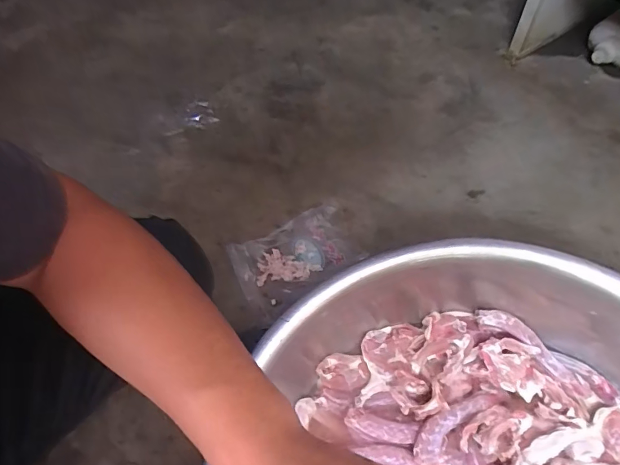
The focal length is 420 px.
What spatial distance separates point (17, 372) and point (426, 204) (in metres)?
0.853

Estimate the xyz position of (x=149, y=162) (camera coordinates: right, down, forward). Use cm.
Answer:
(-42.3, -18.3, 109.7)

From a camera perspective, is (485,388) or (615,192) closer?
(485,388)

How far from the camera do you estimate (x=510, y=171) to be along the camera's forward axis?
1.056 meters

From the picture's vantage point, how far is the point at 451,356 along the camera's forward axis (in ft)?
2.342

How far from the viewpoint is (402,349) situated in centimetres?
74.7

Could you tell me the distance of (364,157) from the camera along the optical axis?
3.430 ft

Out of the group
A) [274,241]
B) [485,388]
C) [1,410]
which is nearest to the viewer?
[1,410]

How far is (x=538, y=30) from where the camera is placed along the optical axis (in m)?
1.306

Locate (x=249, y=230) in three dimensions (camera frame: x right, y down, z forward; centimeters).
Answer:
(-14.4, -0.3, 98.2)

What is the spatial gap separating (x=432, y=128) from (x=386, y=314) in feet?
1.936

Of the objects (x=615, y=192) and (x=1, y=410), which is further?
(x=615, y=192)

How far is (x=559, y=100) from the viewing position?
123.1 cm

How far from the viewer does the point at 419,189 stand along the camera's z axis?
1.023 metres

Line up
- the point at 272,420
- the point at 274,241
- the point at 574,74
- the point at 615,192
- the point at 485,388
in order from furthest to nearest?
the point at 574,74, the point at 615,192, the point at 274,241, the point at 485,388, the point at 272,420

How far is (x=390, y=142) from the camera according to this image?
42.32 inches

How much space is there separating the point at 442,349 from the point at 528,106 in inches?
32.29

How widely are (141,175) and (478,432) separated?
977 mm

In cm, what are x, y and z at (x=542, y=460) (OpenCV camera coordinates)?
(37.3, 36.6, 65.8)

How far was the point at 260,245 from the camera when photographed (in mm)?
924

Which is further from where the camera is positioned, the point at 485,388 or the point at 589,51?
the point at 589,51

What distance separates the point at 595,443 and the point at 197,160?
0.998 metres

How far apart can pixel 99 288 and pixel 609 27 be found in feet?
5.297
